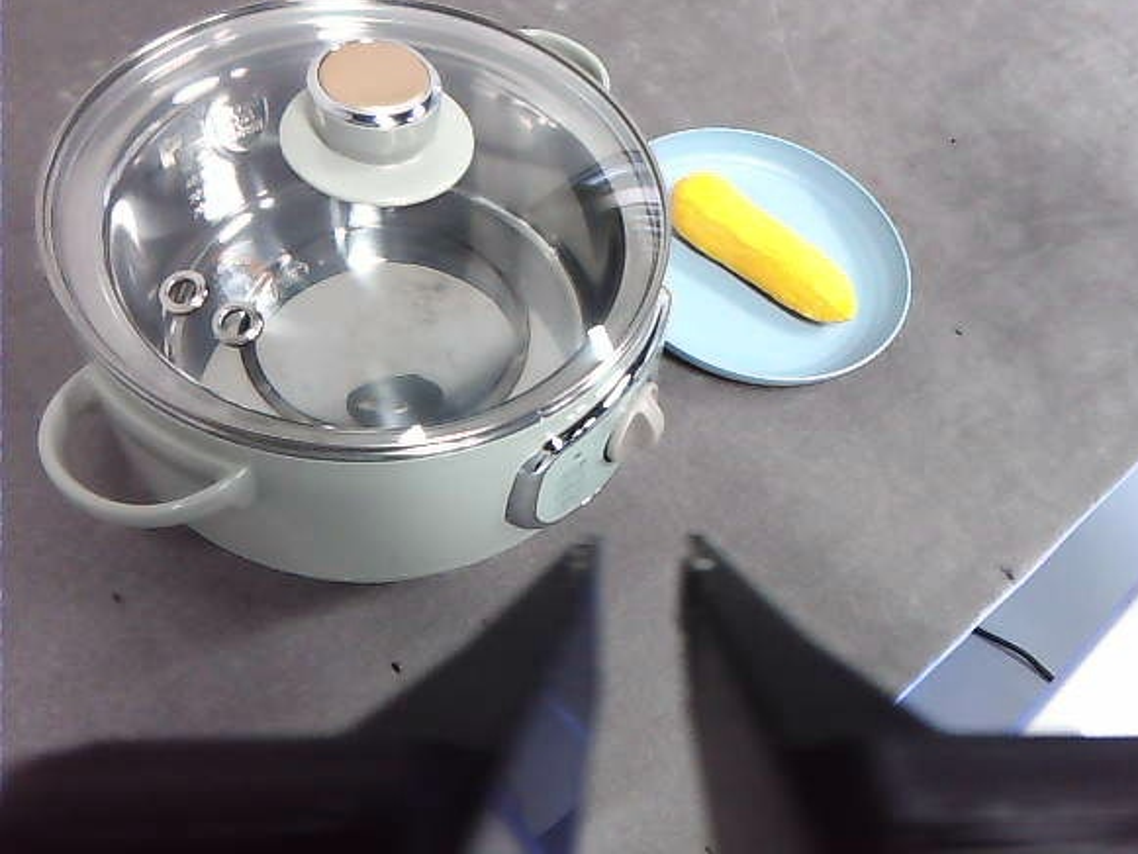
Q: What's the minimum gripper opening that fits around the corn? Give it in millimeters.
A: 41
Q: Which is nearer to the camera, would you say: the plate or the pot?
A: pot
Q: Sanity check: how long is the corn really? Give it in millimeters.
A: 134
